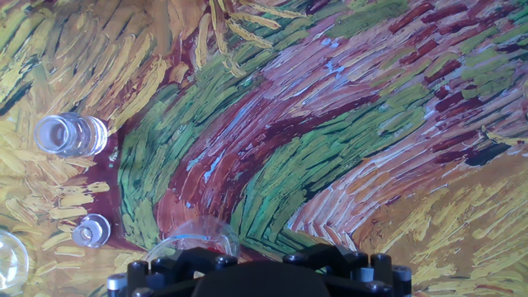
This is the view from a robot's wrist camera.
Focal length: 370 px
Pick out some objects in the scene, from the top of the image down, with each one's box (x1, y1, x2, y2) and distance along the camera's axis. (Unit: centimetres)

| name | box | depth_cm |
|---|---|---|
| small clear glass bottle | [35, 112, 108, 158] | 34.7 |
| clear glass cup | [0, 229, 29, 295] | 41.9 |

